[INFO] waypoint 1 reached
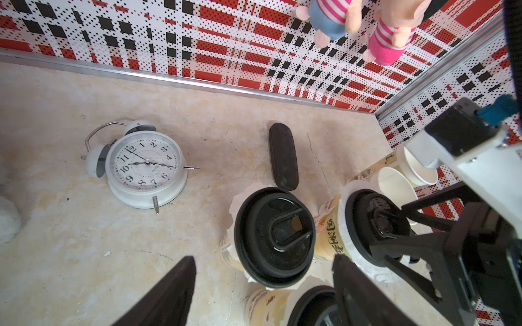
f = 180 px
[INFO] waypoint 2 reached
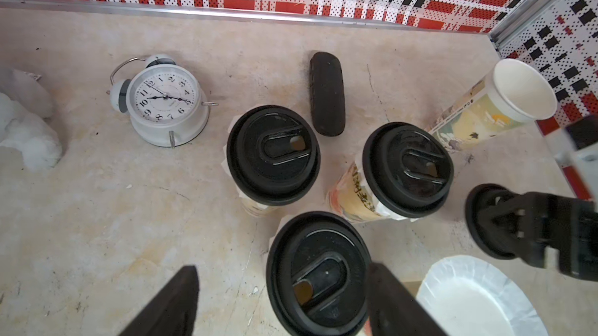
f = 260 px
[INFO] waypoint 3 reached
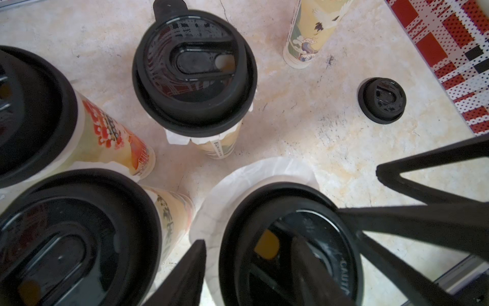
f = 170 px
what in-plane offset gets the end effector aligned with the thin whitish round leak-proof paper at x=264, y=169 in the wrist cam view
Right by 11 millimetres; up by 30 millimetres
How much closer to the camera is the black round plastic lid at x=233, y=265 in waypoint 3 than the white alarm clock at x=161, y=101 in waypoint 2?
296 millimetres
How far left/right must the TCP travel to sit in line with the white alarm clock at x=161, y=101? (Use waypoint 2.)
Left by 179 millimetres
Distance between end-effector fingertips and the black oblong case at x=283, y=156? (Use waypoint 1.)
Roughly 327 millimetres
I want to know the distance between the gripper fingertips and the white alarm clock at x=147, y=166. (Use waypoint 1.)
Roughly 268 millimetres
